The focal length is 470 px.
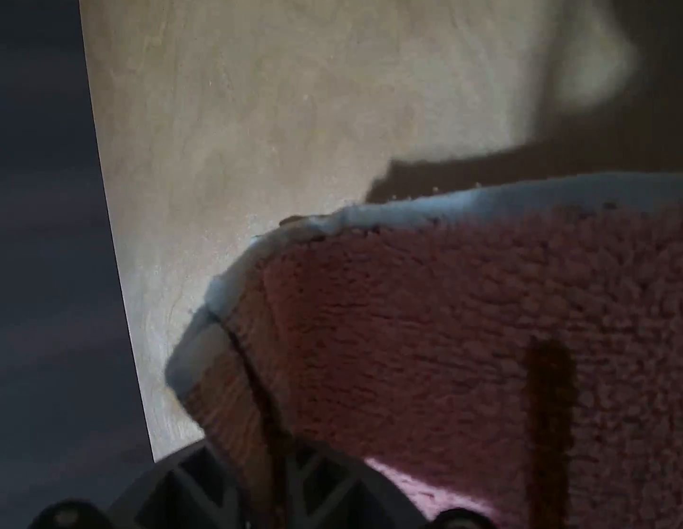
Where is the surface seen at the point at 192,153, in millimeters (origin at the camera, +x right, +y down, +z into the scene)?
(-67, -52, 208)

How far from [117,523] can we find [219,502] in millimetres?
21

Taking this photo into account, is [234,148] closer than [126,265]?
Yes

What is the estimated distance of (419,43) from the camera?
0.13 metres

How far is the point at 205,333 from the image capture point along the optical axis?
0.09 m

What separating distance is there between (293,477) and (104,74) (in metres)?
0.26

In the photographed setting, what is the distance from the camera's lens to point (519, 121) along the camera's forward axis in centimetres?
11.8

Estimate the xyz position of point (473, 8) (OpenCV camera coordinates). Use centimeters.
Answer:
(3.5, -6.6, 12.0)

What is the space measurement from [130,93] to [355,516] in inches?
9.33

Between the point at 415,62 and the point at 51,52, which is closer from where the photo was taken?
the point at 415,62

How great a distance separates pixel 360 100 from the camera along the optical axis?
0.481 ft

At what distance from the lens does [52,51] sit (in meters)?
0.68

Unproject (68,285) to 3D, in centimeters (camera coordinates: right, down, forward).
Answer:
(-45.8, 3.2, 71.5)

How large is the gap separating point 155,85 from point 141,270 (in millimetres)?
105

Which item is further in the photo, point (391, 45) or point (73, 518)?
point (391, 45)

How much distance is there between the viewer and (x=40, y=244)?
679 mm

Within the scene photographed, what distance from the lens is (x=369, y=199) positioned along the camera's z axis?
15.0cm

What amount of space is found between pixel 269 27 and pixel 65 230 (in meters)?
0.70

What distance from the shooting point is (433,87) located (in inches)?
5.14

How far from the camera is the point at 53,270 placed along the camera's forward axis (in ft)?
2.28

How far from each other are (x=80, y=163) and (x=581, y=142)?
80.4 centimetres

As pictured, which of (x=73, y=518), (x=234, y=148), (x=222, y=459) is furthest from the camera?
(x=234, y=148)

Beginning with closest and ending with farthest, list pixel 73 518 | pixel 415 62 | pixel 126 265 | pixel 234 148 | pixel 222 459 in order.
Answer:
pixel 73 518
pixel 222 459
pixel 415 62
pixel 234 148
pixel 126 265
